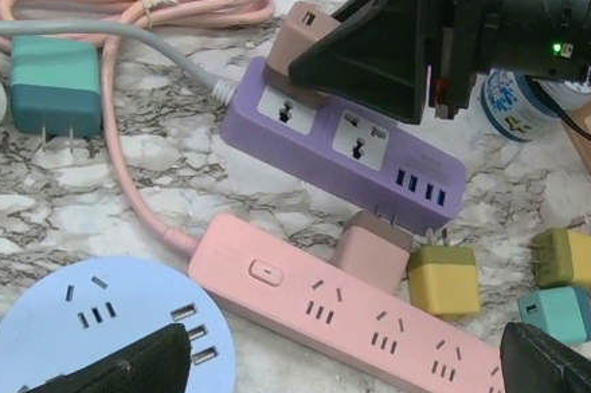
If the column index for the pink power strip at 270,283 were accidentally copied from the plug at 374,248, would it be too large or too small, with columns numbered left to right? too large
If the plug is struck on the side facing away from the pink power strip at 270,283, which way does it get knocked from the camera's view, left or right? left
